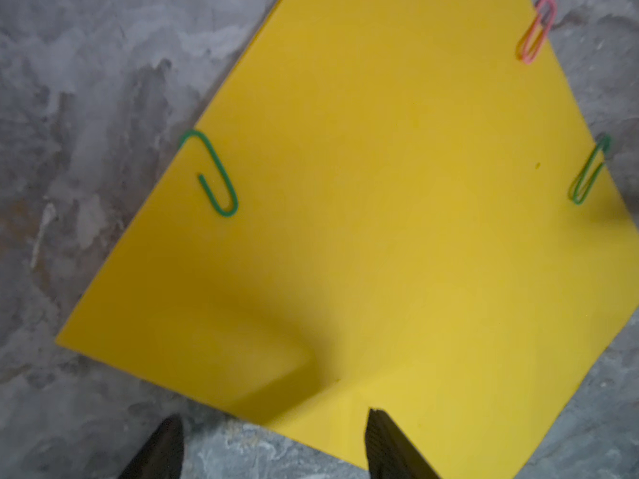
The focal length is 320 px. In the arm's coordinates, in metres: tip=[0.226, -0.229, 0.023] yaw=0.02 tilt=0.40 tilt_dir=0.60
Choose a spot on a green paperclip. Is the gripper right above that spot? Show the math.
Green paperclip: at (603, 141)
Going straight down, the gripper lands at: (267, 405)
Error right in the picture: about 0.137 m
Error up in the picture: about 0.077 m
Picture right, in the arm's axes = (cos(yaw), sin(yaw)) = (cos(0.02), sin(0.02)) = (1.000, 0.020)
Picture up, in the arm's axes = (-sin(yaw), cos(yaw)) = (-0.020, 1.000)
Move = error right * picture right + error up * picture up = 0.137 * (1.000, 0.020) + 0.077 * (-0.020, 1.000) = (0.135, 0.080) m
Target = tip + move = (0.226, -0.229) + (0.135, 0.080) = (0.361, -0.149) m
Length of the move = sqrt(0.135^2 + 0.080^2) = 0.157 m
Lined up (within 0.02 m)? 0.157 >= 0.02, so no
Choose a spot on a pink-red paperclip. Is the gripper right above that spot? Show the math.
Pink-red paperclip: at (545, 6)
Going straight down, the gripper lands at: (267, 405)
Error right in the picture: about 0.092 m
Error up in the picture: about 0.115 m
Picture right, in the arm's axes = (cos(yaw), sin(yaw)) = (cos(0.02), sin(0.02)) = (1.000, 0.020)
Picture up, in the arm's axes = (-sin(yaw), cos(yaw)) = (-0.020, 1.000)
Move = error right * picture right + error up * picture up = 0.092 * (1.000, 0.020) + 0.115 * (-0.020, 1.000) = (0.090, 0.117) m
Target = tip + move = (0.226, -0.229) + (0.090, 0.117) = (0.316, -0.112) m
Length of the move = sqrt(0.090^2 + 0.117^2) = 0.148 m
Lined up (within 0.02 m)? 0.148 >= 0.02, so no
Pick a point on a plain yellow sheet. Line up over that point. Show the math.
Plain yellow sheet: at (405, 280)
Going straight down, the gripper lands at: (267, 405)
Error right in the picture: about 0.050 m
Error up in the picture: about 0.034 m
Picture right, in the arm's axes = (cos(yaw), sin(yaw)) = (cos(0.02), sin(0.02)) = (1.000, 0.020)
Picture up, in the arm's axes = (-sin(yaw), cos(yaw)) = (-0.020, 1.000)
Move = error right * picture right + error up * picture up = 0.050 * (1.000, 0.020) + 0.034 * (-0.020, 1.000) = (0.049, 0.035) m
Target = tip + move = (0.226, -0.229) + (0.049, 0.035) = (0.275, -0.194) m
Length of the move = sqrt(0.049^2 + 0.035^2) = 0.060 m
Lined up to begin with (within 0.02 m)? 0.060 >= 0.02, so no
